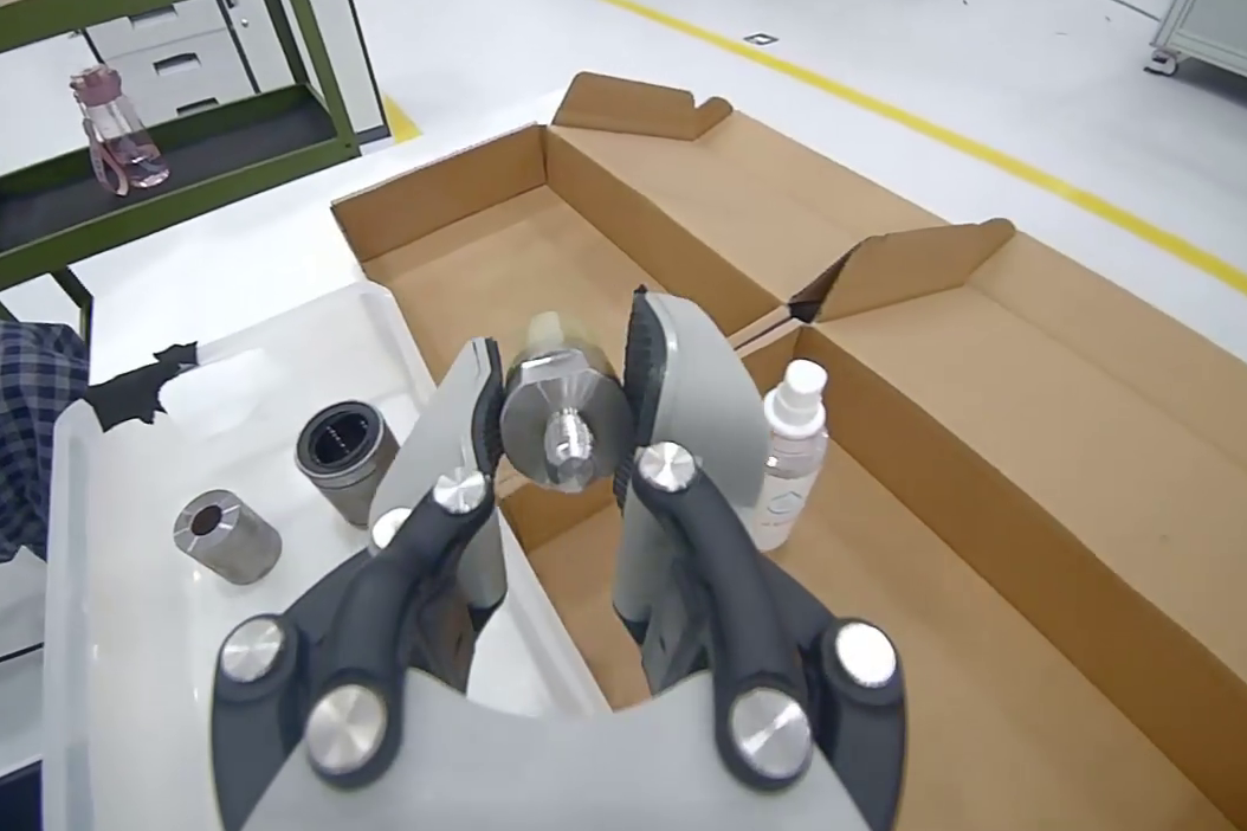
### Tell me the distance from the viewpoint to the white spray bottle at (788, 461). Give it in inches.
about 9.7 in

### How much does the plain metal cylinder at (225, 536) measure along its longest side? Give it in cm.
about 6.0 cm

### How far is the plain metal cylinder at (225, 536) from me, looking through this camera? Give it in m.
about 0.303 m

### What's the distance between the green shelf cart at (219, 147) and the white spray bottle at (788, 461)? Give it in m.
about 1.242 m

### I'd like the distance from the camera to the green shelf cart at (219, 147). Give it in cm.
about 109.2 cm

